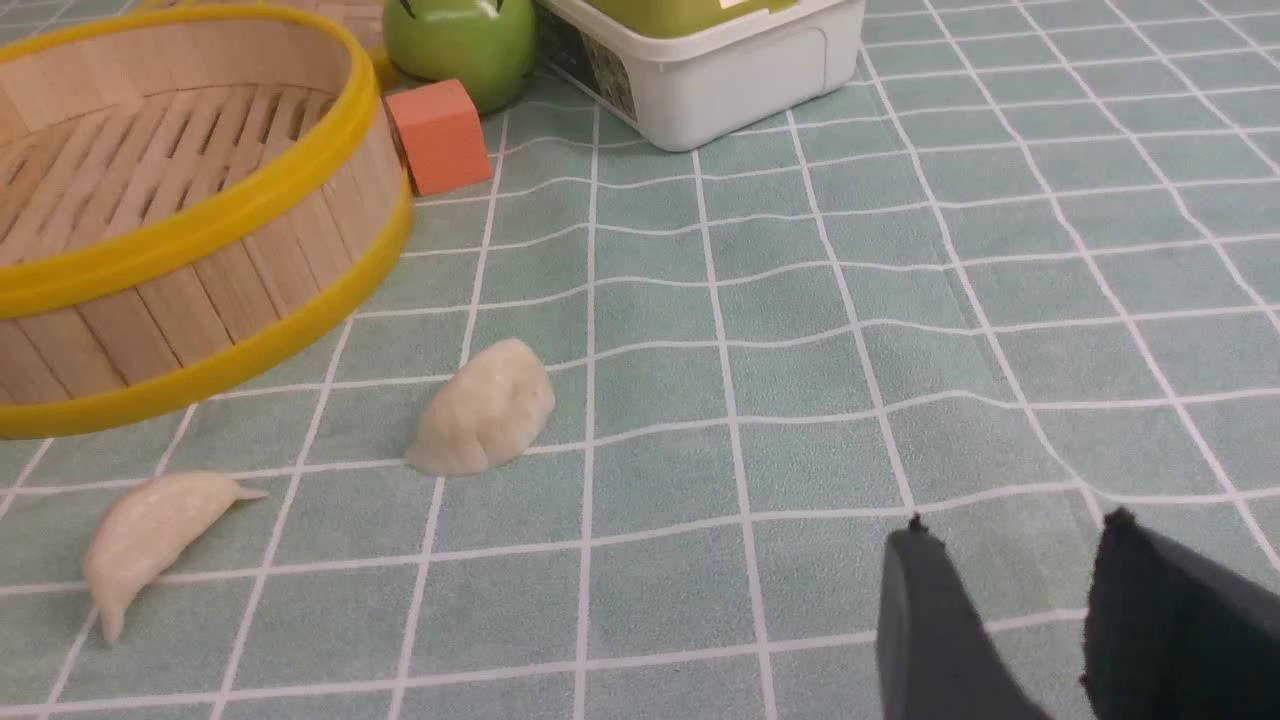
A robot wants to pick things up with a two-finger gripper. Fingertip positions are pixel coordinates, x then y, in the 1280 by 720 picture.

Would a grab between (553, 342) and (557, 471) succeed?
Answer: No

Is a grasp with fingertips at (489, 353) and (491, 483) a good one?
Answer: Yes

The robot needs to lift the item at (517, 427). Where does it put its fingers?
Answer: [[440, 378], [568, 457]]

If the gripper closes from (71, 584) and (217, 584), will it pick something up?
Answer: Yes

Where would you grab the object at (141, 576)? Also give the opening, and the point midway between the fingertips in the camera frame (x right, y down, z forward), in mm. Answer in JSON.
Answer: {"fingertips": [[38, 634], [285, 464]], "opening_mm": 81, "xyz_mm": [-149, 51, 278]}

